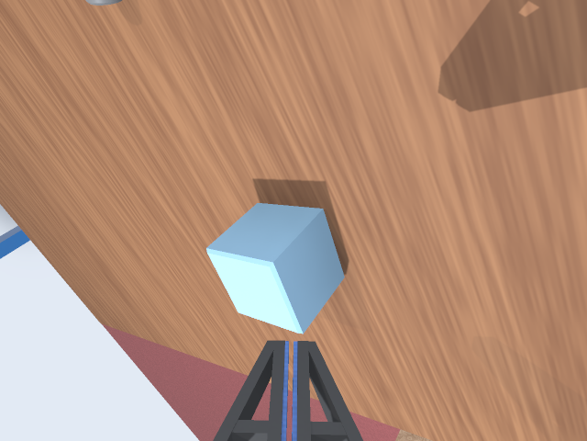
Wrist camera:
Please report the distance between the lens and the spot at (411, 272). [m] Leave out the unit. 0.167
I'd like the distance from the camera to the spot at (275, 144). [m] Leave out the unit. 0.169
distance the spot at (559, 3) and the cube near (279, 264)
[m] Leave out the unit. 0.113
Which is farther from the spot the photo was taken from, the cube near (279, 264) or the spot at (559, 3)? cube near (279, 264)
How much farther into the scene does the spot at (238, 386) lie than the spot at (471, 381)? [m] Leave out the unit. 2.471
